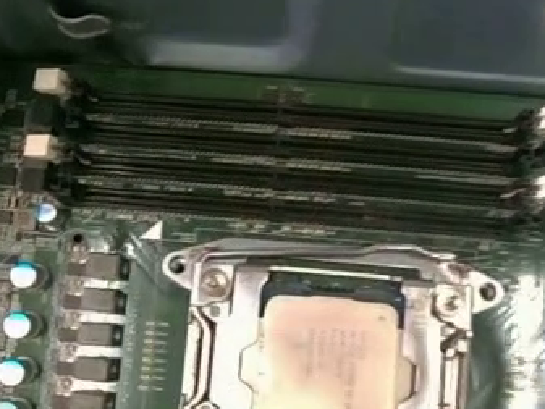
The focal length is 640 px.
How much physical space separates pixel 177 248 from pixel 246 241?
0.86 inches

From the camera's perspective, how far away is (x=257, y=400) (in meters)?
0.183

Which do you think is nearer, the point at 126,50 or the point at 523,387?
the point at 523,387

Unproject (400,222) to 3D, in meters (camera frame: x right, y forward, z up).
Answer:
(0.039, 0.199, -0.006)

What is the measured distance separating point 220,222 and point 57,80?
0.064 meters

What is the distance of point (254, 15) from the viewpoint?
18.8cm

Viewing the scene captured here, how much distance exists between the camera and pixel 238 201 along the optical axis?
0.200 m

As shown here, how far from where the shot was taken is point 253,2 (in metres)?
0.182

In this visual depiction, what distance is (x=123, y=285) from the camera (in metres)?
0.197

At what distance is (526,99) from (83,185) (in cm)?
14.2

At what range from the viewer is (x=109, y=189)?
20.1 cm

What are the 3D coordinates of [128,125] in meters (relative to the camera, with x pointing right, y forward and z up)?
(-0.046, 0.206, 0.025)

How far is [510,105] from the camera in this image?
0.208 meters

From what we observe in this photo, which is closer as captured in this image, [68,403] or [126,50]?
[68,403]

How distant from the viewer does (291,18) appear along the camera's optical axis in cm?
18.5
